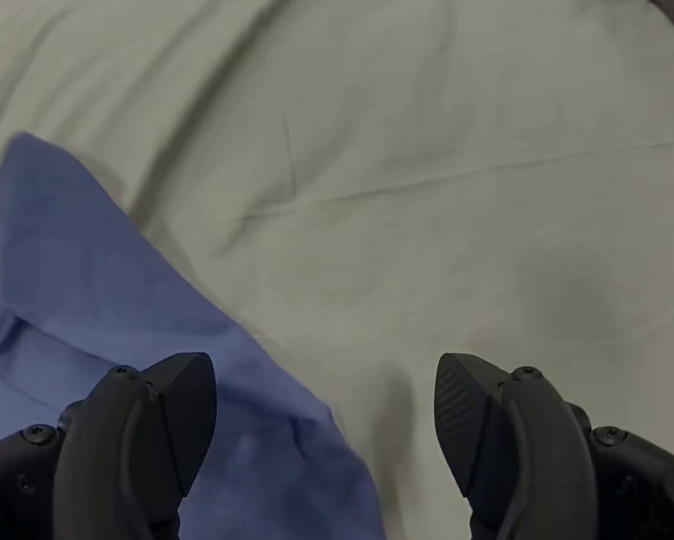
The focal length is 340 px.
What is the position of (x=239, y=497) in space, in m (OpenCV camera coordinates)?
(-0.039, 0.098, 0.122)

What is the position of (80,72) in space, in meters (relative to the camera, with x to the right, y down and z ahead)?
(-0.200, -0.144, 0.181)

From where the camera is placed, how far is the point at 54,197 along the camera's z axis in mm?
144

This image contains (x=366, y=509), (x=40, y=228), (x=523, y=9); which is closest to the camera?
(x=366, y=509)

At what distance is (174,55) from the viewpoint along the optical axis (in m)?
0.183

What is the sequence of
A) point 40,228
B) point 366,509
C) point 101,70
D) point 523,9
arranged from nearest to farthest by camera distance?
point 366,509 < point 40,228 < point 101,70 < point 523,9

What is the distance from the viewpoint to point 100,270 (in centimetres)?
13.8

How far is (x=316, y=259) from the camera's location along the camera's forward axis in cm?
14.7

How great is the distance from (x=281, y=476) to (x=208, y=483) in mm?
32

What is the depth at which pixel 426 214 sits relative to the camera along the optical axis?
0.155m

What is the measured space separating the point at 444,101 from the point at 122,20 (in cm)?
28.0

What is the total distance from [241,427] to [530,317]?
151mm

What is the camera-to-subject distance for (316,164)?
16.1cm

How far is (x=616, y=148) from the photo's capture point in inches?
6.82

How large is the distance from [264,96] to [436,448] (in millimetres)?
197

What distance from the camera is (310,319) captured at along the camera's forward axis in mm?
140

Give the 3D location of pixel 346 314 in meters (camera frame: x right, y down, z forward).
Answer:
(0.004, 0.019, 0.141)

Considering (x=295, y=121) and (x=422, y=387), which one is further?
(x=295, y=121)

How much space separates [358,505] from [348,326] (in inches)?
2.97

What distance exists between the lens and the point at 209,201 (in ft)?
0.503

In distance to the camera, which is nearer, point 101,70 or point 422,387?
point 422,387

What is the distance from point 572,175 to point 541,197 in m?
0.033
